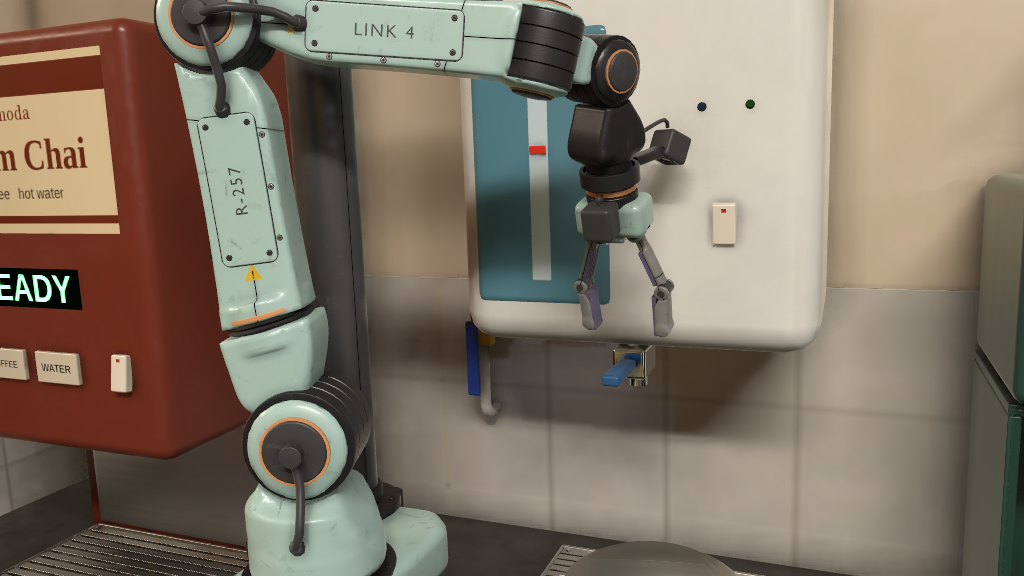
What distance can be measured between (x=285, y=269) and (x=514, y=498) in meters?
0.627

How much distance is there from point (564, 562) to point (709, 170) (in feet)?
1.631

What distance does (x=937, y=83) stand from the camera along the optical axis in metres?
0.827

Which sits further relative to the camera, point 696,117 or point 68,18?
point 68,18

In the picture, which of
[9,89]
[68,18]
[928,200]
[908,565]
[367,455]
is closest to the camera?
[367,455]

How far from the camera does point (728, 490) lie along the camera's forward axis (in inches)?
38.33

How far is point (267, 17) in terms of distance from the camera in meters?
0.531

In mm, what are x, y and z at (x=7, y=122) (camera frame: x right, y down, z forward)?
(-491, -161, 794)

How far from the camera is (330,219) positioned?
652mm

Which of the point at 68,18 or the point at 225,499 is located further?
the point at 68,18

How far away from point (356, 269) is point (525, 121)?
218 mm

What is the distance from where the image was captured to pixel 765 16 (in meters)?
0.671

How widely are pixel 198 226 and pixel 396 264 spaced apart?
0.328 meters

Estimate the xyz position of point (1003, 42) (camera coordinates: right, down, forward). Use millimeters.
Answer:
(482, -241, 800)

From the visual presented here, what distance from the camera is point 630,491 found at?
3.350ft

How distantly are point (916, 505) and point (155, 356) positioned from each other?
81.1 centimetres

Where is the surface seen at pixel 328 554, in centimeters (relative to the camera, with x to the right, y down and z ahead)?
(-12.6, 18.3, 56.1)

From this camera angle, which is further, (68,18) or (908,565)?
(68,18)

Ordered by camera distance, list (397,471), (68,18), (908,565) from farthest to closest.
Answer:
(68,18), (397,471), (908,565)

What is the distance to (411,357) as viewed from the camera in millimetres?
1111

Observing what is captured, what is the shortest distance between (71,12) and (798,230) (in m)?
1.132

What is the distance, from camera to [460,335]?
1077 mm

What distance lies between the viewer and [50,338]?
820 mm
